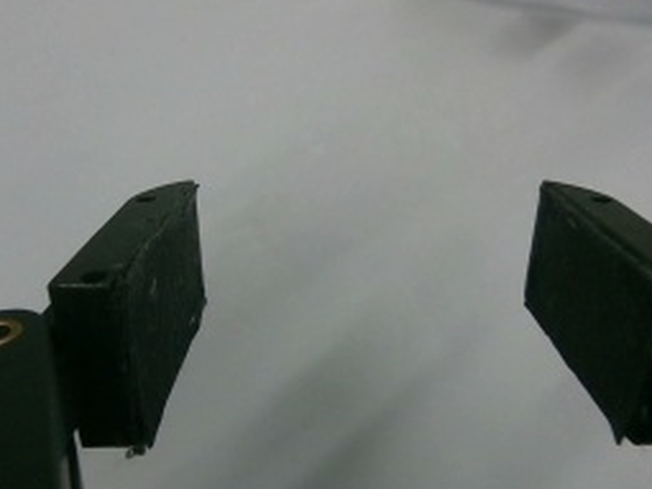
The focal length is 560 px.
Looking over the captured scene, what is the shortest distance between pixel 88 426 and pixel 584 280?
7.7cm

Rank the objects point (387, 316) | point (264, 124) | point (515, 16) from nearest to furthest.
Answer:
point (387, 316), point (264, 124), point (515, 16)

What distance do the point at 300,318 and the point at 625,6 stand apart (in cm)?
17.9

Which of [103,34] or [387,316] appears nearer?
[387,316]

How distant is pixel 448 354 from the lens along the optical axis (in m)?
0.14

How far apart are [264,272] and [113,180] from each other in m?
0.05

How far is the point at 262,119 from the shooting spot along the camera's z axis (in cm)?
17.4

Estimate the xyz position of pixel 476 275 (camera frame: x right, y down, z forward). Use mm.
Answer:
(42, 8, 154)

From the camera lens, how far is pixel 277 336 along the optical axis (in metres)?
0.14

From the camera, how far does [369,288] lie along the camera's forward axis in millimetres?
150

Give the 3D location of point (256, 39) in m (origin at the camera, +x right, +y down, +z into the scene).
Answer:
(-0.024, -0.070, 0.190)

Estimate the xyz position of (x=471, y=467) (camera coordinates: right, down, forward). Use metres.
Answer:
(0.034, 0.052, 0.131)

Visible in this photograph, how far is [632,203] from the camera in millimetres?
168

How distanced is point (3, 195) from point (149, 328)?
104mm

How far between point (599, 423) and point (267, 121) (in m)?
0.12

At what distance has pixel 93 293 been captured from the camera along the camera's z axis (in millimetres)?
70

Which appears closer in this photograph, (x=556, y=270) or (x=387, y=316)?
(x=556, y=270)

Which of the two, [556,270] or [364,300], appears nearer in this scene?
[556,270]

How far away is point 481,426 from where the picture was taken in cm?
13.5

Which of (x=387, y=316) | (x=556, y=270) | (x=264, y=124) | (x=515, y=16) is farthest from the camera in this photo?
(x=515, y=16)

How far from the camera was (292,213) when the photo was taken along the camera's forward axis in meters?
0.16

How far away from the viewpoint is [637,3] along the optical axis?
0.21m

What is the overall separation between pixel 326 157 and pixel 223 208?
0.04 m
